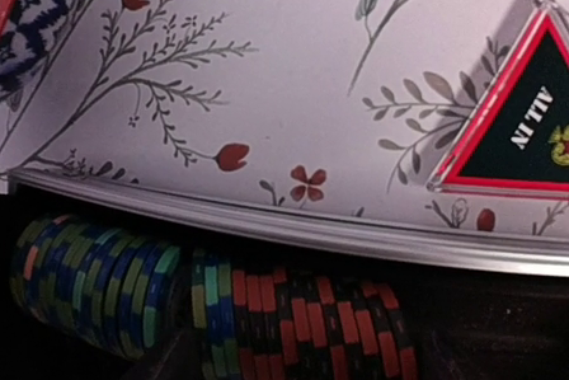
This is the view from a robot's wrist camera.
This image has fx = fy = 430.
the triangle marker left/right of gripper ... right
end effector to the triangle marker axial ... 3.9 cm
